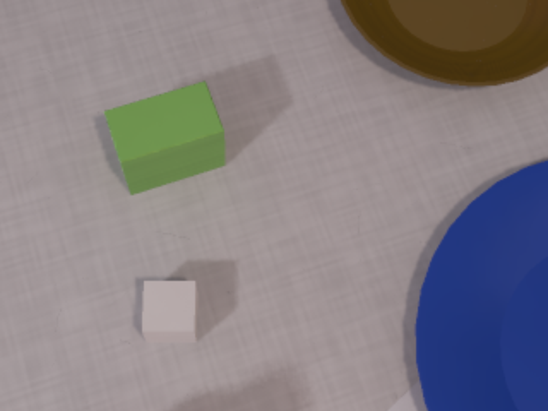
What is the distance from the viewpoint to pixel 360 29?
572mm

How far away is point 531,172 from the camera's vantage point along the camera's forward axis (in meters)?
0.55

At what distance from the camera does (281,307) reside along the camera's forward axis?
53.1 centimetres

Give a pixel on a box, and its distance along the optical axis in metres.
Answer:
(166, 137), 0.511 metres

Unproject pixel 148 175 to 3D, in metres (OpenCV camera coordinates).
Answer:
(-0.074, -0.018, 0.534)

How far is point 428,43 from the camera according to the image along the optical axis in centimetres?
59.4

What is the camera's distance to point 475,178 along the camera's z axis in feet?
1.85

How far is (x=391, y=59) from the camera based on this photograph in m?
0.57

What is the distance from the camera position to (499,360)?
0.52m

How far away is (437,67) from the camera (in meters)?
0.57
